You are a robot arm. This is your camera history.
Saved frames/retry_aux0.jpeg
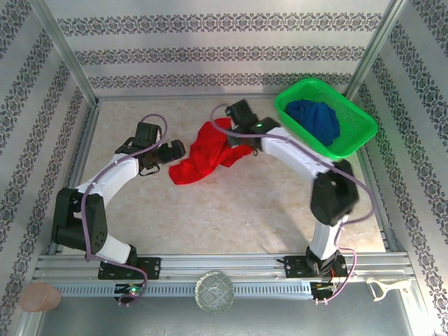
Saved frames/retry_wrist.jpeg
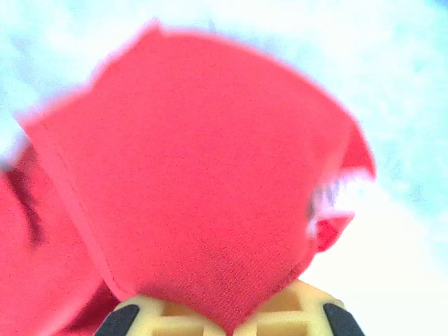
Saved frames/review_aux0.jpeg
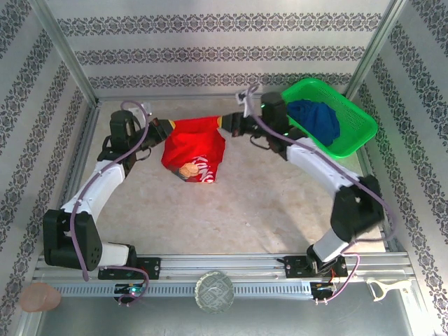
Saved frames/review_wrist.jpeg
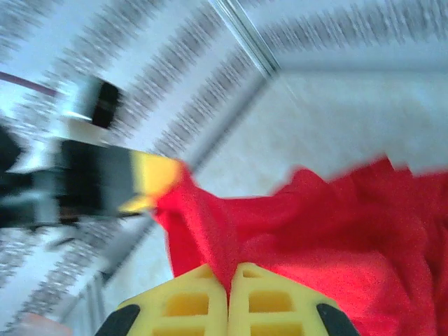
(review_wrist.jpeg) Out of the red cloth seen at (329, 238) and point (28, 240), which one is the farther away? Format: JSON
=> {"result": "point (28, 240)"}
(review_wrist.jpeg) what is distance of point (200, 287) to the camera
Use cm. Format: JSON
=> {"result_cm": 7.2}
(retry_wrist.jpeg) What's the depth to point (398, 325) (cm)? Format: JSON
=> {"result_cm": 23.3}
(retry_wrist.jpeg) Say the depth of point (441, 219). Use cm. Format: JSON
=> {"result_cm": 25.4}
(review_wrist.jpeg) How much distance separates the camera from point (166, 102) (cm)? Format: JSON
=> {"result_cm": 68.3}
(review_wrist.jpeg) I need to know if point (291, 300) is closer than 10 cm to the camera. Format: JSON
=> {"result": true}
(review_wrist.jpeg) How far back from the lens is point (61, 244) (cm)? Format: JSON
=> {"result_cm": 66.0}
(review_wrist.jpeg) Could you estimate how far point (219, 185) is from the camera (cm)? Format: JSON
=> {"result_cm": 60.7}
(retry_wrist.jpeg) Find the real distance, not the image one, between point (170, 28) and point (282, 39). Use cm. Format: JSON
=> {"result_cm": 11.4}
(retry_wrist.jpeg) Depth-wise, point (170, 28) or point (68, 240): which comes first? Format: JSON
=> {"result": "point (68, 240)"}
